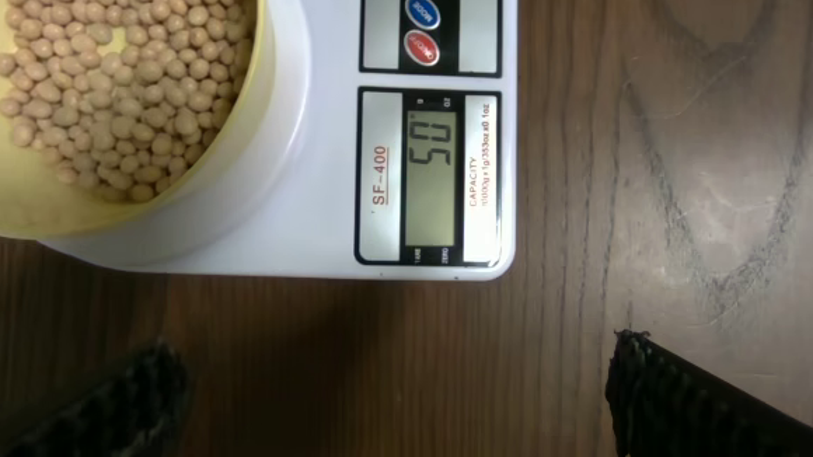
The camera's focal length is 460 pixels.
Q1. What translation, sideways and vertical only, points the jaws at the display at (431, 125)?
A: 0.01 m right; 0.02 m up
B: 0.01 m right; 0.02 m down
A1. A

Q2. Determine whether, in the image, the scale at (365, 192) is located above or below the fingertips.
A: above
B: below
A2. A

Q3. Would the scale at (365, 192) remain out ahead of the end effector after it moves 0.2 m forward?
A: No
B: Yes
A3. A

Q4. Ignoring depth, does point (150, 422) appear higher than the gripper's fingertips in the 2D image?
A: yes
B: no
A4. B

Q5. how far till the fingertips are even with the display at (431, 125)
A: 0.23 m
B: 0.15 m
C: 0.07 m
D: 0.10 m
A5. D

